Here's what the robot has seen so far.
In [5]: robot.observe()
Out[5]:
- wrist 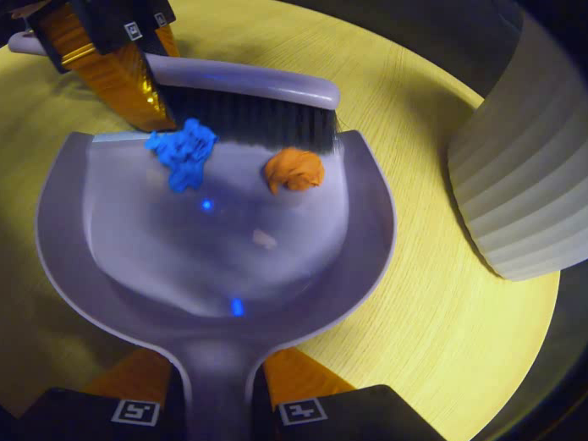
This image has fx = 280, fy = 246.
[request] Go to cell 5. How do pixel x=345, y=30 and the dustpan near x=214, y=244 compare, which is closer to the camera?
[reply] the dustpan near x=214, y=244
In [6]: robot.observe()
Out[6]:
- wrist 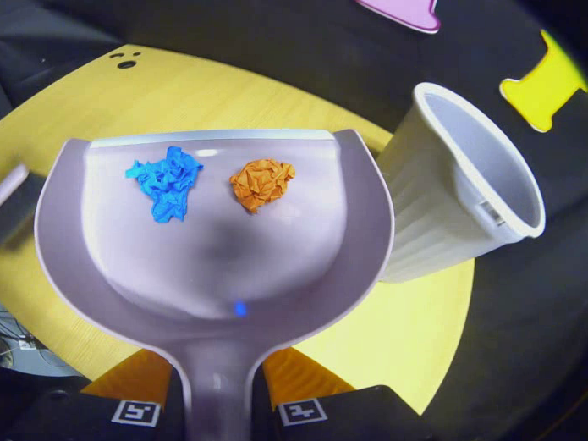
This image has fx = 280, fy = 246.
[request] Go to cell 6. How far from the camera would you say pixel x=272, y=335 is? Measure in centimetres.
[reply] Approximately 11.5 cm.
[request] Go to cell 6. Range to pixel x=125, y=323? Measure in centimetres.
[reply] The camera is 9.9 cm from pixel x=125, y=323.
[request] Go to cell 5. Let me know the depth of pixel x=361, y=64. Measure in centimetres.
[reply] Pixel x=361, y=64 sits about 26.5 cm away.
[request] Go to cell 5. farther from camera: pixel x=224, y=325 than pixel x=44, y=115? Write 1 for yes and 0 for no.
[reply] 0
